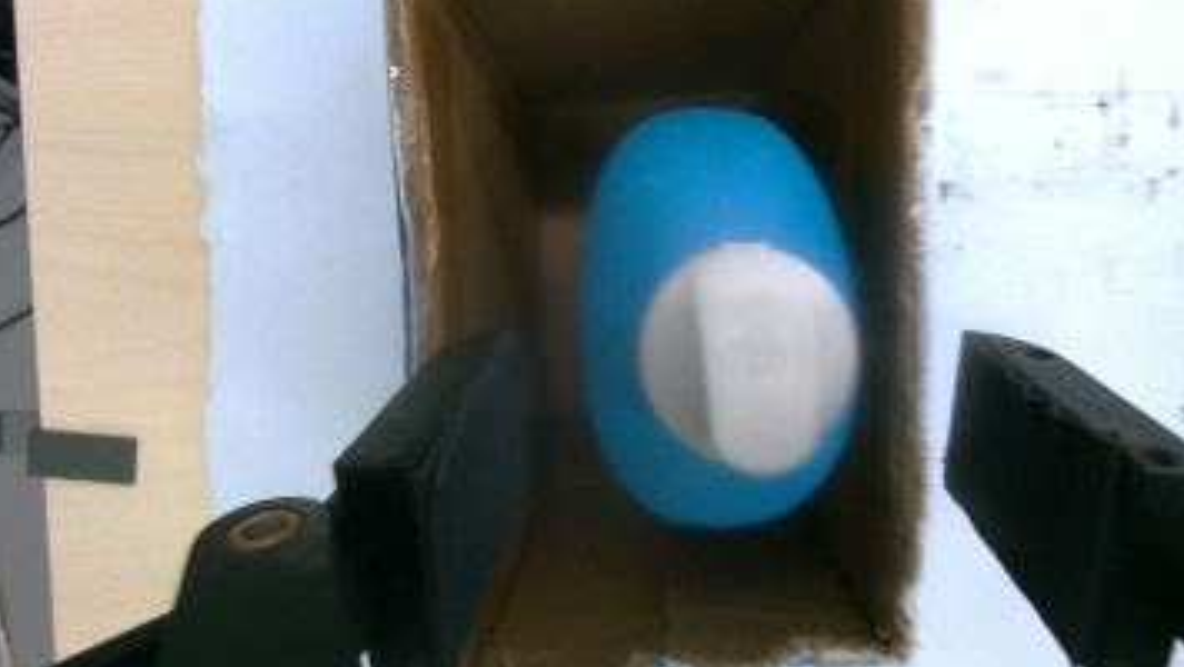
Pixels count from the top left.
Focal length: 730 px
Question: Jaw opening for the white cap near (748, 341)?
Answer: 3.6 centimeters

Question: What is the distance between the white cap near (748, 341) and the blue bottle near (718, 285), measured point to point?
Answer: 1.1 centimeters

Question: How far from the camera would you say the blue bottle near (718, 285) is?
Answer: 12.1 centimeters

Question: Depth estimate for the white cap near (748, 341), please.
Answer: 11.9 centimeters

